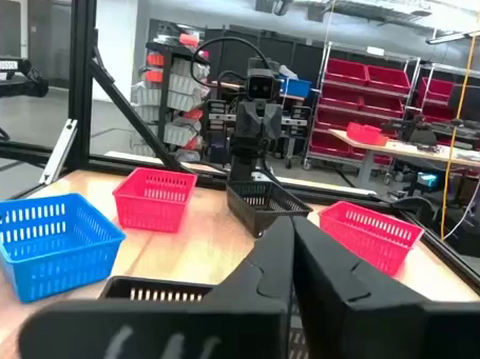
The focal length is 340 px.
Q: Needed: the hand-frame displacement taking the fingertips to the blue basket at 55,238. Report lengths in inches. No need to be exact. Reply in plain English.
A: About 11 inches left, 7 inches down and 12 inches forward.
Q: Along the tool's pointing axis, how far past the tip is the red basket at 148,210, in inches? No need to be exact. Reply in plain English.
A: The red basket at 148,210: 14 inches.
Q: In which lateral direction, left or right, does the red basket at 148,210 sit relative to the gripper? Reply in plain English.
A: left
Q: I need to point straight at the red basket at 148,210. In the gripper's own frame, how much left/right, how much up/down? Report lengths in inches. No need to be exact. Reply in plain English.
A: The sideways and vertical offset from the gripper's axis to the red basket at 148,210 is 7 inches left and 7 inches down.
